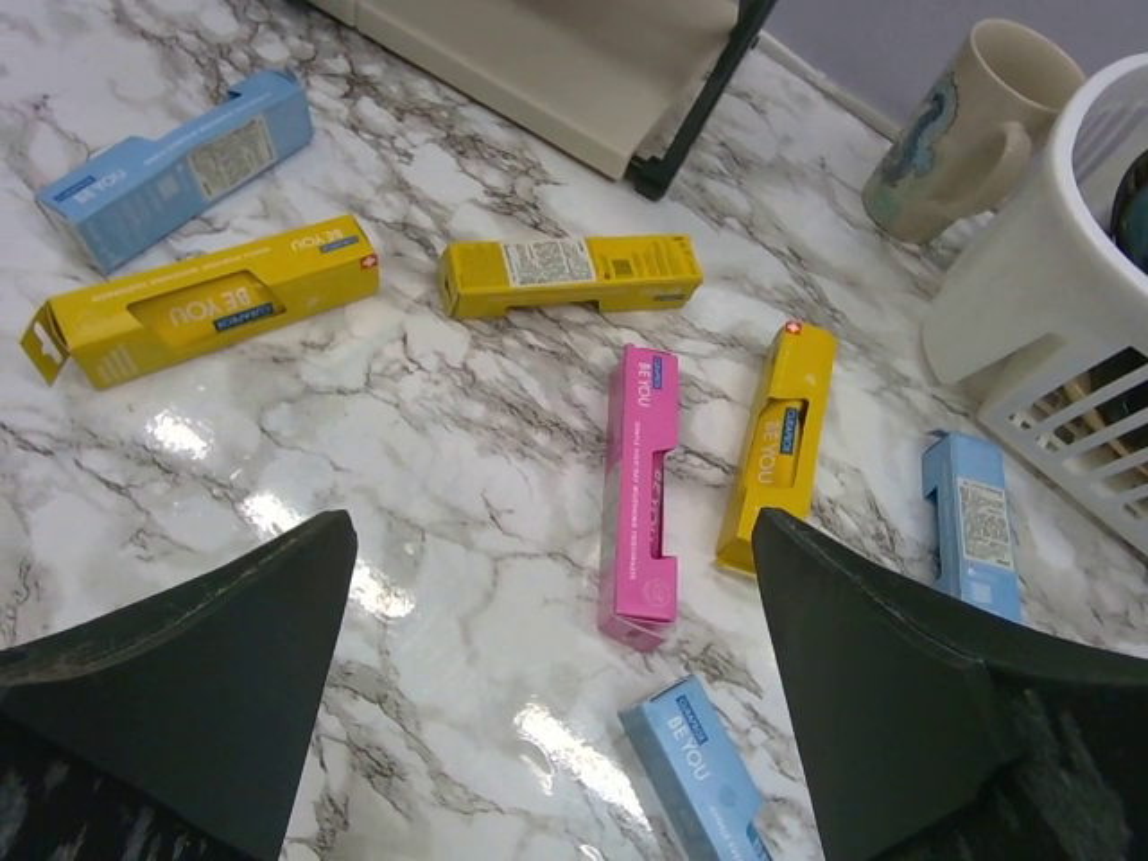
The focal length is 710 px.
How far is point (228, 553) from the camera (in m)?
0.345
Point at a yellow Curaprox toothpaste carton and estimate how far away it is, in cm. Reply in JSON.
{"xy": [130, 327], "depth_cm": 34.3}
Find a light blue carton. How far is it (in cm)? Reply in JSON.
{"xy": [117, 205], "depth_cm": 37.4}
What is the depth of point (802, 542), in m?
0.119
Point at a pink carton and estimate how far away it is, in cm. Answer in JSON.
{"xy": [639, 578], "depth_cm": 35.0}
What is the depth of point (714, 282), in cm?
50.2
